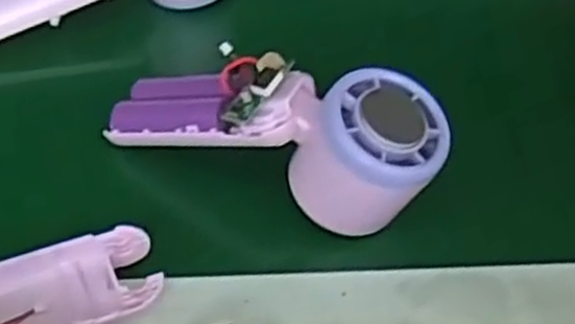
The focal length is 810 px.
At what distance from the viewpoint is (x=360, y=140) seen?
329 mm

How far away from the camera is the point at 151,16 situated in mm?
492

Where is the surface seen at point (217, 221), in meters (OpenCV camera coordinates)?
(-0.036, 0.030, 0.413)

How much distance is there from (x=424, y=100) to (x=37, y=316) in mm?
187

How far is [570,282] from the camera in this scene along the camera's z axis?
0.34m

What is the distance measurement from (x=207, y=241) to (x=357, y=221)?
9.4 cm

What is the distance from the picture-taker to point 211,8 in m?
0.50

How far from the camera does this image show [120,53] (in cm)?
49.6

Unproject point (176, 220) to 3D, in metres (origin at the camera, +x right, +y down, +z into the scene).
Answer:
(-0.057, 0.030, 0.412)

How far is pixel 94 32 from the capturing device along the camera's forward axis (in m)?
0.48

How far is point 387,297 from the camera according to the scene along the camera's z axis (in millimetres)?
341

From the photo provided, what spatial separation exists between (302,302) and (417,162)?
7.6cm

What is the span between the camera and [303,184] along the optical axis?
14.27 inches

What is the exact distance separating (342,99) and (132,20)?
19.9 cm

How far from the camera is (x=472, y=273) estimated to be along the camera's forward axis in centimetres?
35.3

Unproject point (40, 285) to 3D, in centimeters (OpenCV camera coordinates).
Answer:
(-10.4, 5.2, 33.6)
